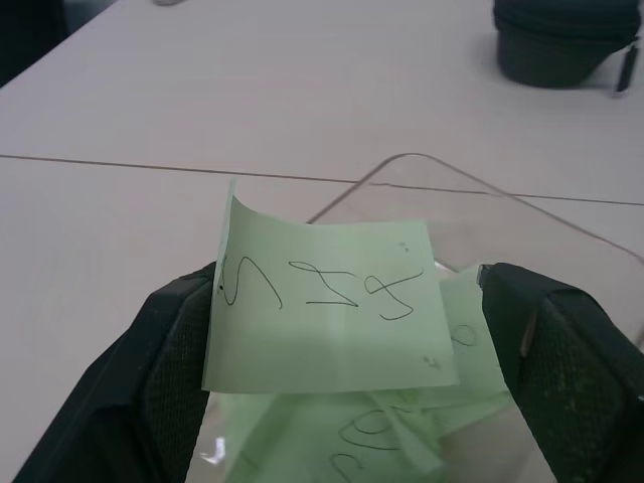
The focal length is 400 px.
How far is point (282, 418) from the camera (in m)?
0.13
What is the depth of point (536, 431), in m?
0.07
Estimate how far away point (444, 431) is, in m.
0.13
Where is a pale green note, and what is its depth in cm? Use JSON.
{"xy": [325, 309], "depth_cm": 10.0}
